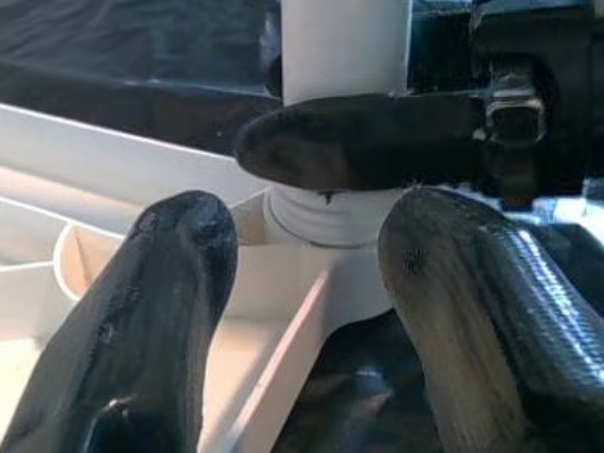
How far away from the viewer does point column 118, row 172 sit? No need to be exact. 260 millimetres from the camera.
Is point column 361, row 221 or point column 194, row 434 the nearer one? Closer: point column 194, row 434
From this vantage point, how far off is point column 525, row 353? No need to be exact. I'd say 64 millimetres.
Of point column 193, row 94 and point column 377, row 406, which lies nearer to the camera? Point column 377, row 406, it seems.
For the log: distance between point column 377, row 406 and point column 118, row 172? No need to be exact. Roughly 137 millimetres.
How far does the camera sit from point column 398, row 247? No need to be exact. Estimated at 96 millimetres.
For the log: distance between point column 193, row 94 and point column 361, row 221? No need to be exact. I'd say 191 millimetres.
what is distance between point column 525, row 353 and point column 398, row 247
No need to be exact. Roughly 34 millimetres in a straight line.
